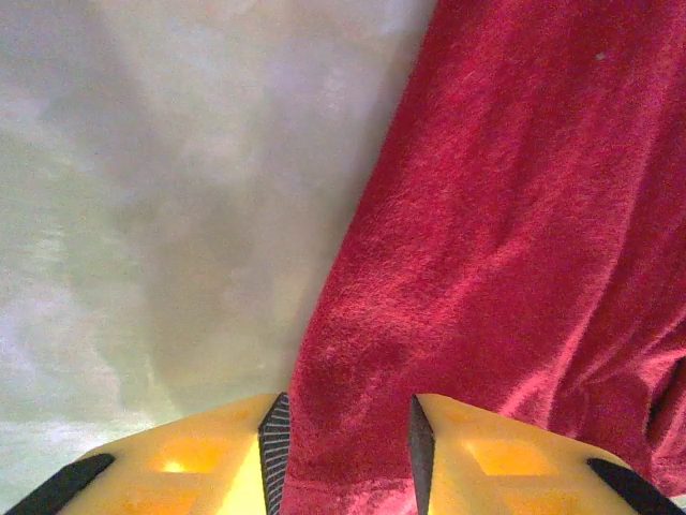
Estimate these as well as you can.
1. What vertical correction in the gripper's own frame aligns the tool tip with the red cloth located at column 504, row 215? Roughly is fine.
up by 0.03 meters
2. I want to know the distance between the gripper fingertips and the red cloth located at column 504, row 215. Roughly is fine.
approx 0.06 meters
